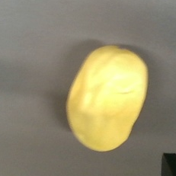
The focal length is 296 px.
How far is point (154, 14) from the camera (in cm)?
26.2
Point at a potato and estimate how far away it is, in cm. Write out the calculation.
Position in the image: (106, 96)
Endpoints: (84, 144), (128, 50)
Size in pixels = sqrt((128 - 84)^2 + (144 - 50)^2) = 104 px
Real size: about 8.5 cm
Depth = focal length * real size / size in pixels = 296 * 8.5 / 104 = 24.2 cm
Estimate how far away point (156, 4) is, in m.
0.260
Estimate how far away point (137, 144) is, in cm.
29.4
